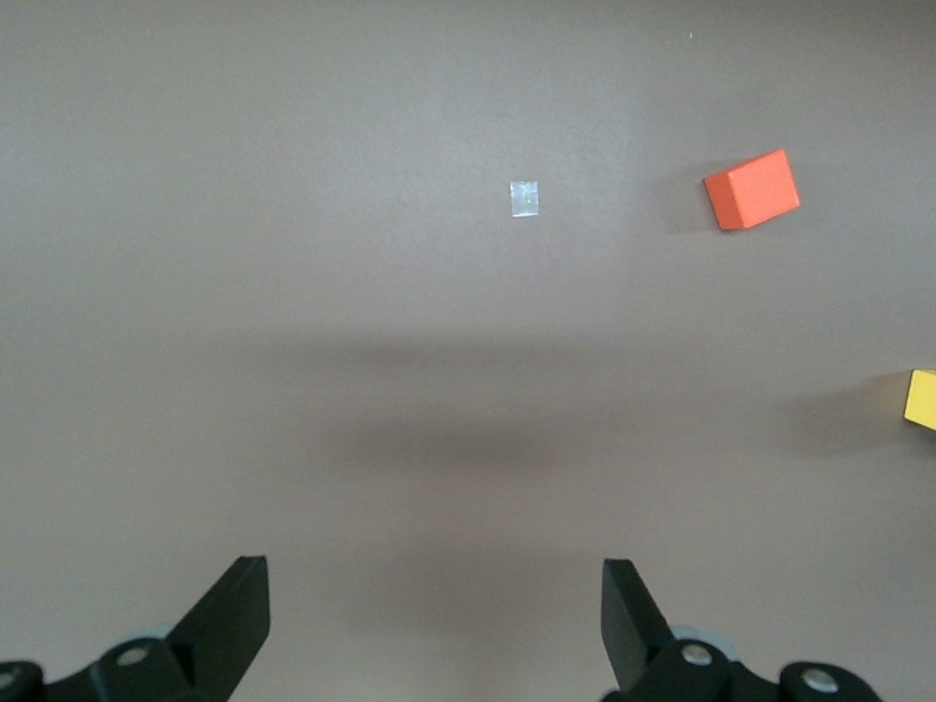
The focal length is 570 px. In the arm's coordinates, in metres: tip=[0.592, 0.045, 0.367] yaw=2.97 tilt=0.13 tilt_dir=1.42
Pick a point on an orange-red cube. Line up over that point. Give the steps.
Orange-red cube: at (755, 190)
Spot straight below the gripper: (460, 336)
Error right in the picture ≈ 0.247 m
Error up in the picture ≈ 0.124 m
Picture right, in the arm's axes = (cos(yaw), sin(yaw)) = (cos(2.97), sin(2.97)) = (-0.985, 0.171)
Picture up, in the arm's axes = (-sin(yaw), cos(yaw)) = (-0.171, -0.985)
Move = error right * picture right + error up * picture up = 0.247 * (-0.985, 0.171) + 0.124 * (-0.171, -0.985) = (-0.264, -0.080) m
Goal = tip + move = (0.592, 0.045) + (-0.264, -0.080) = (0.328, -0.035) m
Length of the move = sqrt((-0.264)^2 + (-0.080)^2) = 0.276 m
Lined up already (within 0.02 m)? 0.276 >= 0.02, so no
